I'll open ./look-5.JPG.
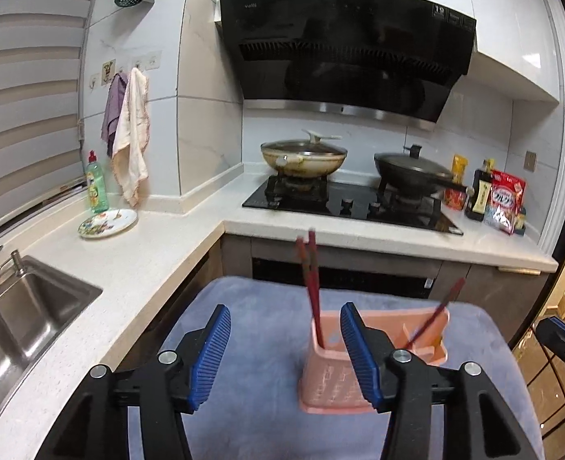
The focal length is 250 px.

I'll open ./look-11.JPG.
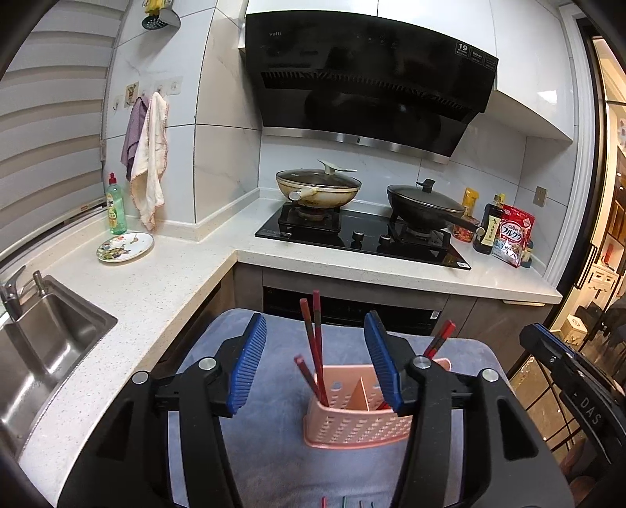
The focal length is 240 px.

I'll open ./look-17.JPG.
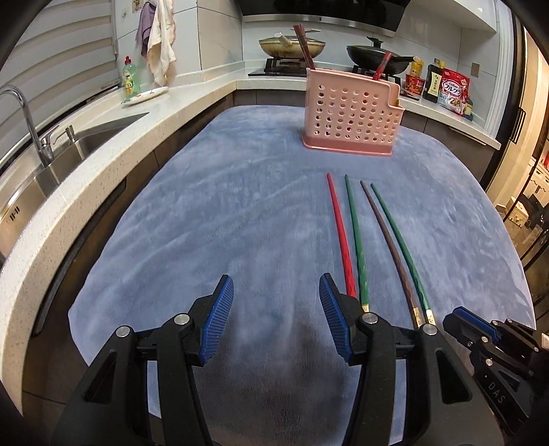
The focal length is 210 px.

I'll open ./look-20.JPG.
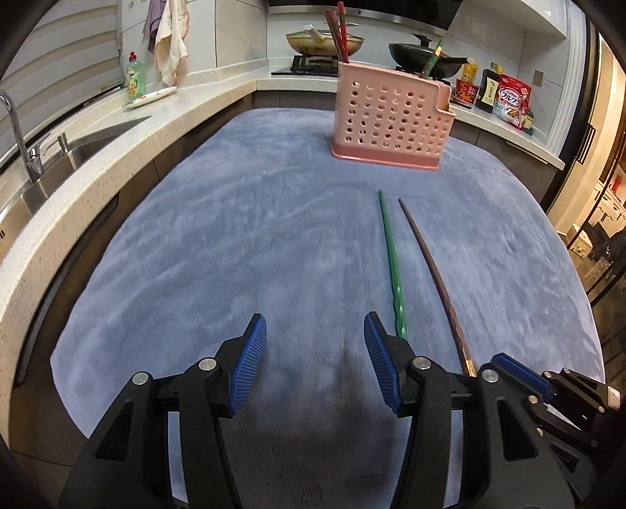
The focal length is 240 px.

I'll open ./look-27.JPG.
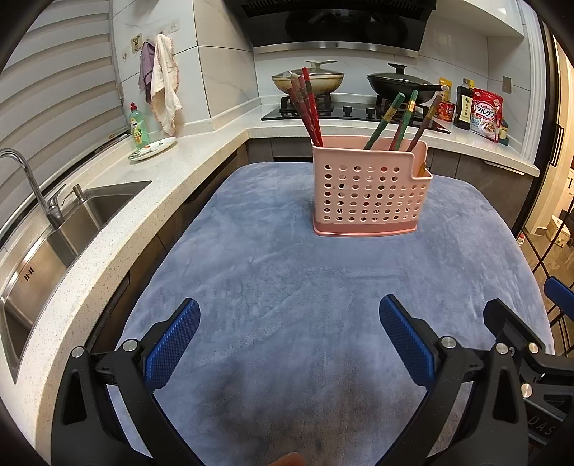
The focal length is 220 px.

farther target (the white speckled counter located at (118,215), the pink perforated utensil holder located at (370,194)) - the white speckled counter
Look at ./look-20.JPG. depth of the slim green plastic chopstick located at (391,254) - 21.7 centimeters
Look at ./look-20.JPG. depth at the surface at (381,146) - 32.2 centimeters
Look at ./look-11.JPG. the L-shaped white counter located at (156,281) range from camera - 48.3 centimeters
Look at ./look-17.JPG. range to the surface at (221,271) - 19.6 centimeters
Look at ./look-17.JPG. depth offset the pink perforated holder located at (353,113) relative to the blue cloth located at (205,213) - 6.4 centimeters
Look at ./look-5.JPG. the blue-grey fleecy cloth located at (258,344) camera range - 39.0 centimeters
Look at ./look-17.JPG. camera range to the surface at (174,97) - 52.0 centimeters
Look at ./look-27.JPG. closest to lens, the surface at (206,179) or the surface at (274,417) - the surface at (274,417)
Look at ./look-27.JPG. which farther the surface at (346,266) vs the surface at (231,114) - the surface at (231,114)
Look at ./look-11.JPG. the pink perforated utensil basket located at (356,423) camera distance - 22.6 centimeters
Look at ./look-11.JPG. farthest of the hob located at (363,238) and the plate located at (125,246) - the hob
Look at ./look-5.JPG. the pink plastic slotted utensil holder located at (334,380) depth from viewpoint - 24.2 centimeters
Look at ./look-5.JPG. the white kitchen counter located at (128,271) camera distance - 45.2 centimeters
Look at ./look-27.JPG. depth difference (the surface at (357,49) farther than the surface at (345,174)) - 52.8 centimeters
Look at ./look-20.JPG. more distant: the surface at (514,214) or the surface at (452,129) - the surface at (452,129)
